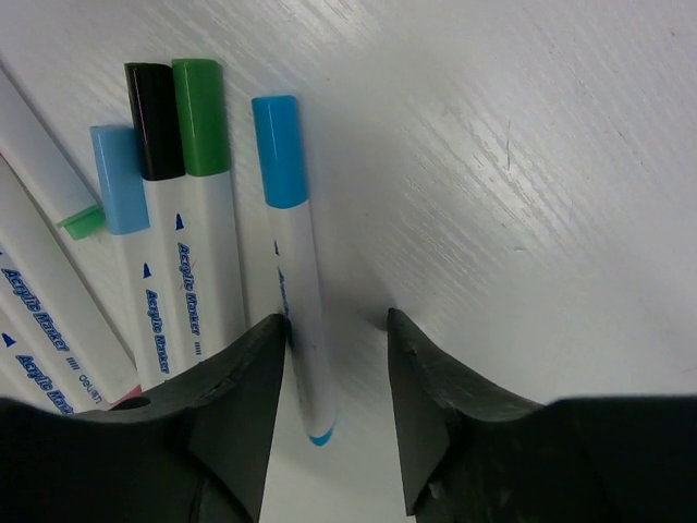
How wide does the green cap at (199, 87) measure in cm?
1.3 centimetres

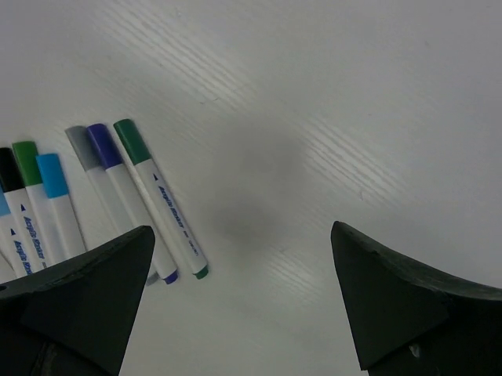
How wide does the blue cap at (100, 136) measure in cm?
1.3 centimetres

